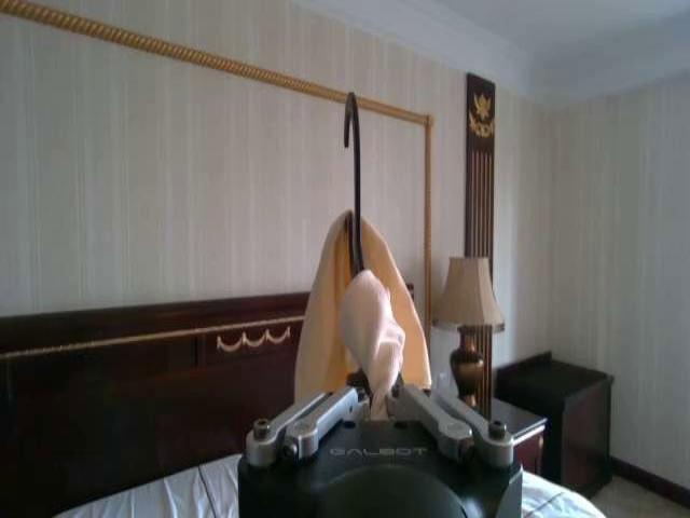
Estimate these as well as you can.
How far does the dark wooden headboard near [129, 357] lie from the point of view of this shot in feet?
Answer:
4.4
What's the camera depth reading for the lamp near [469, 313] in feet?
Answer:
6.7
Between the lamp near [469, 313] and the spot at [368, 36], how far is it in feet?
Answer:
4.4
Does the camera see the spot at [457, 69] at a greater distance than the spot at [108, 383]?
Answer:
yes
